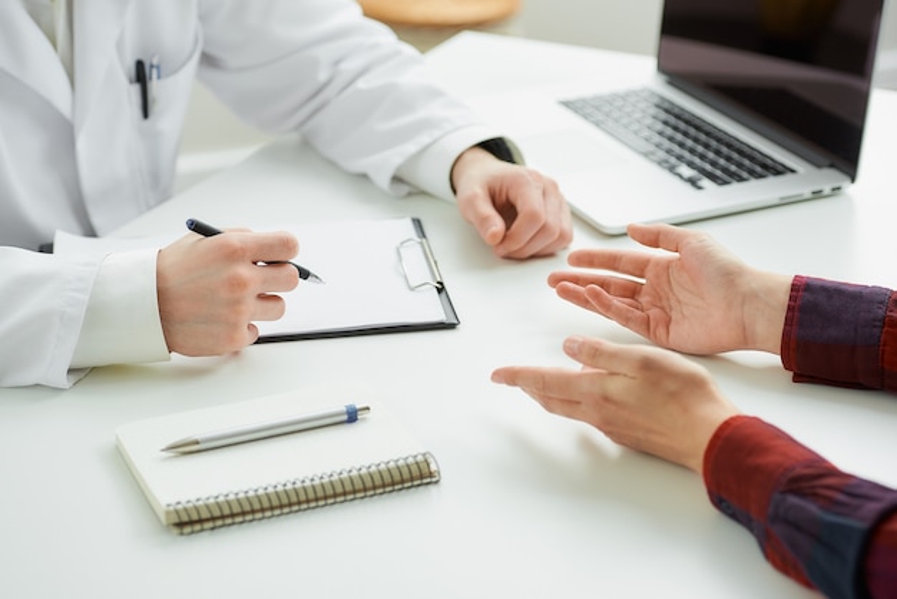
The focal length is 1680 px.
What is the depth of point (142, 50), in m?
1.449
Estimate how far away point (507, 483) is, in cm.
103.3
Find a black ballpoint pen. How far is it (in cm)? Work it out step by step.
Location: (217, 231)
Opposite edges: (186, 221), (323, 281)
Size in the image = √((323 - 186)² + (281 - 221)²) = 150 px
Real size ≈ 10.4 cm
Distance from the camera = focal length · real size / size in the image = 1680 · 10.4 / 150 = 116.5 cm
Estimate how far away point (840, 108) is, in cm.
142.4
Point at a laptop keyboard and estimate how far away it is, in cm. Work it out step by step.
Location: (675, 138)
Opposite edges: (563, 101), (787, 172)
Size in the image = √((787 - 563)² + (172 - 101)²) = 235 px
Real size ≈ 21.2 cm
Distance from the camera = focal length · real size / size in the image = 1680 · 21.2 / 235 = 151.6 cm
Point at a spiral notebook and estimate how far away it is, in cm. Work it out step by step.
Location: (271, 462)
Opposite edges: (131, 470), (429, 453)
Size in the image = √((429 - 131)² + (470 - 453)²) = 298 px
Real size ≈ 18.2 cm
Distance from the camera = focal length · real size / size in the image = 1680 · 18.2 / 298 = 102.6 cm
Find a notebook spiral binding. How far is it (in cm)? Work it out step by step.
Location: (304, 492)
Opposite edges: (172, 523), (436, 466)
Size in the image = √((436 - 172)² + (523 - 466)²) = 270 px
Real size ≈ 16.1 cm
Distance from the camera = focal length · real size / size in the image = 1680 · 16.1 / 270 = 100.2 cm
